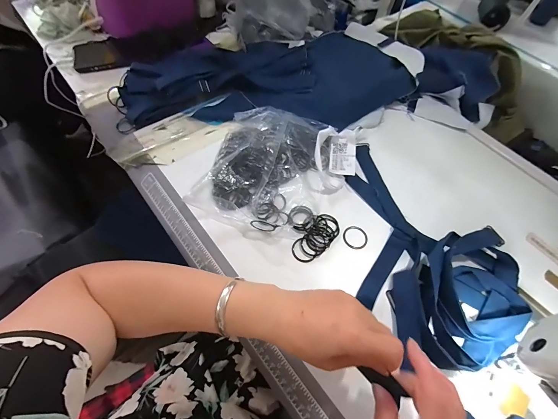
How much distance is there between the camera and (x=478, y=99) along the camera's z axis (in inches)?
24.18

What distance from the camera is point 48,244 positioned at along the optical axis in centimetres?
67.1

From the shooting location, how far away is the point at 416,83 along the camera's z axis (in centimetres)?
51.2

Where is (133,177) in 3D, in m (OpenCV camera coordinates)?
(-0.229, -0.050, 0.439)

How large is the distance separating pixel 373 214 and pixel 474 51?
1.645ft

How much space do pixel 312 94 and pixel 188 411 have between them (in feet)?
1.755

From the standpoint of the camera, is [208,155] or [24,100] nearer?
[208,155]

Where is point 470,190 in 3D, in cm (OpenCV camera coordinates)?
(33.4, -3.4, 48.8)

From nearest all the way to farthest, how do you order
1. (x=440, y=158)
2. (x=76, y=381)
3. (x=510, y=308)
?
(x=76, y=381) → (x=510, y=308) → (x=440, y=158)

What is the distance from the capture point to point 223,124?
49.2 cm

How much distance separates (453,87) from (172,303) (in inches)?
25.05

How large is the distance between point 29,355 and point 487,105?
2.727 ft

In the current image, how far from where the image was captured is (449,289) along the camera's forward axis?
343mm

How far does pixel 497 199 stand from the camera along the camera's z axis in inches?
18.77

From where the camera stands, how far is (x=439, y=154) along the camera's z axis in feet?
1.671

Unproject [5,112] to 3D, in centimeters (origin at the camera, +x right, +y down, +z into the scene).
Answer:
(-79.9, -28.4, 81.6)

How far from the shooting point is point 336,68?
1.662 feet

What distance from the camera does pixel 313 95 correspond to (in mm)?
506

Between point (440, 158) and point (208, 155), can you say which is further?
point (440, 158)

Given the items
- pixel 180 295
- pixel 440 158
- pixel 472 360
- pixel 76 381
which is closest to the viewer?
pixel 76 381

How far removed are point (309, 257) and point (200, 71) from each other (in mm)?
387

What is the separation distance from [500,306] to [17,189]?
3.268 ft

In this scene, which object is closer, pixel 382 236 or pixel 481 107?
pixel 382 236
